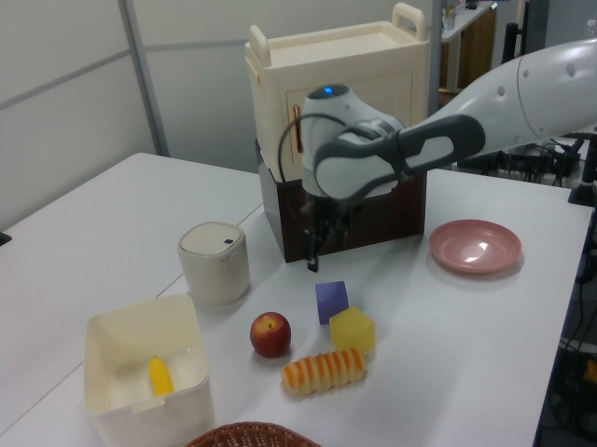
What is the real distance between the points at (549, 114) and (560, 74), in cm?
4.6
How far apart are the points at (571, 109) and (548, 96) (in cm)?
2.9
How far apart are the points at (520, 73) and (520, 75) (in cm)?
0.4
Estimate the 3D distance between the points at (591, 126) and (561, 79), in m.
0.07
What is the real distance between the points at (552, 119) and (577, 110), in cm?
2.9
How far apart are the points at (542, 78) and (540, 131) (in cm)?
6.6
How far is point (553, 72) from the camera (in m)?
0.66
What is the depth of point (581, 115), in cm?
65.8
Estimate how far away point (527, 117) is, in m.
0.69
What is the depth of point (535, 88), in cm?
66.7
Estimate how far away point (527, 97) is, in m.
0.68
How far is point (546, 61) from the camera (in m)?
0.67
